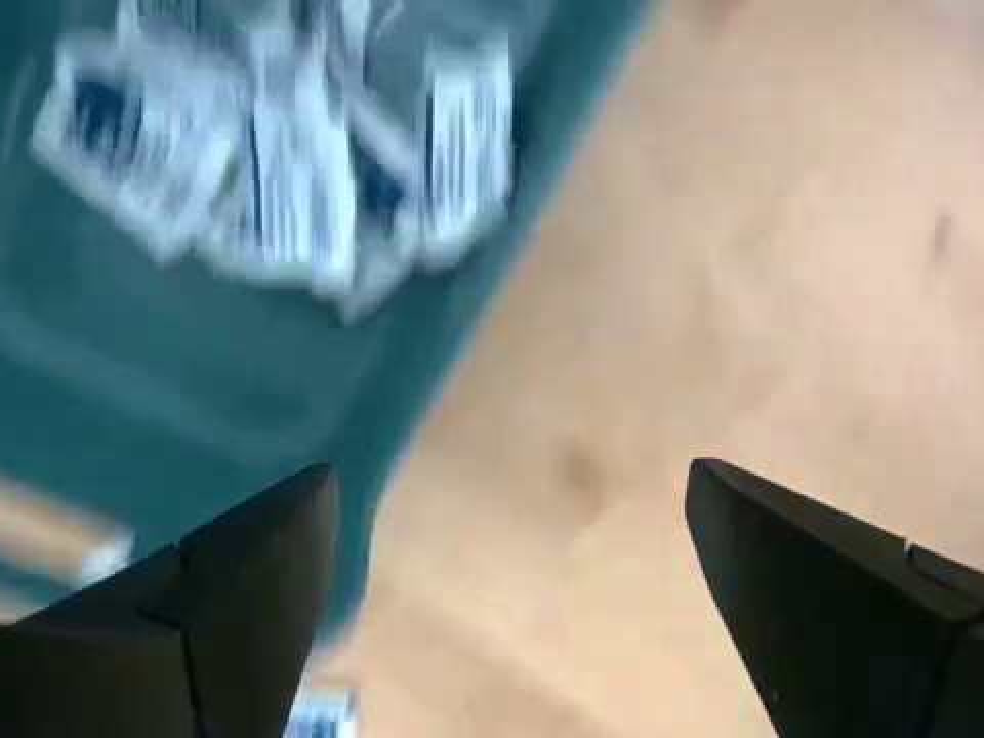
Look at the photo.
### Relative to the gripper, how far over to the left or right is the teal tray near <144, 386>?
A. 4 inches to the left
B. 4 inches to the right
A.

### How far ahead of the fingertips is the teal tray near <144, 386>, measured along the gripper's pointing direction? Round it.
3 inches

